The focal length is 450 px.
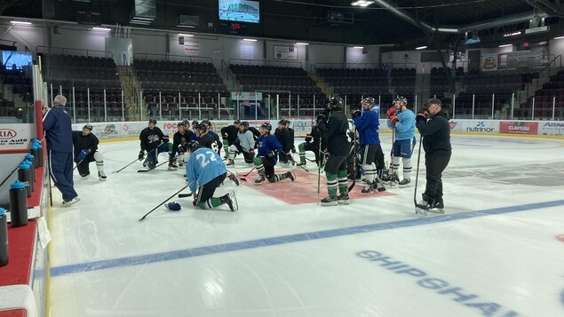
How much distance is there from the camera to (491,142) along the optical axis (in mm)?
17562

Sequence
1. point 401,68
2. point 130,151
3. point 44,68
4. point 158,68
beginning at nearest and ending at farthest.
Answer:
point 130,151, point 44,68, point 158,68, point 401,68

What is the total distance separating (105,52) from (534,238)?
80.1 ft

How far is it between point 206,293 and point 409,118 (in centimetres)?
539

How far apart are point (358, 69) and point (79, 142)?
2519 centimetres

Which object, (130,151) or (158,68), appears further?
(158,68)

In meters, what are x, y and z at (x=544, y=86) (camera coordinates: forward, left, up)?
(25.09, -14.50, 3.98)

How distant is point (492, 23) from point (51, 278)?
25.6 metres

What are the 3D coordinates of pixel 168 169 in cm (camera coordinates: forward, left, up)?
(995, 250, -23)

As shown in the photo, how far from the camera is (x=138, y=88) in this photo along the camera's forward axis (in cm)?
2291

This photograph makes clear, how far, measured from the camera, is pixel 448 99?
27.1m

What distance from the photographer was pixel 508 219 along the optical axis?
17.8 ft

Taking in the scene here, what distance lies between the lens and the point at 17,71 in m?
8.57

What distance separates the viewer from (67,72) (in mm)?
21344

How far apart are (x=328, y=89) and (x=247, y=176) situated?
834 inches

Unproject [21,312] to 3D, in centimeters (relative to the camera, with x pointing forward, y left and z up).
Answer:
(136, 78, -46)

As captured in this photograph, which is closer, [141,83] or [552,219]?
[552,219]

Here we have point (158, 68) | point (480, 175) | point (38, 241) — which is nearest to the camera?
point (38, 241)

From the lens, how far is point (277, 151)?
8336 millimetres

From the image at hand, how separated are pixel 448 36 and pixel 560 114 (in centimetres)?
1048

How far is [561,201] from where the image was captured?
6.55 m

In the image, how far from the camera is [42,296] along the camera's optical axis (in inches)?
86.4

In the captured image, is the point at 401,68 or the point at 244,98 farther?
the point at 401,68
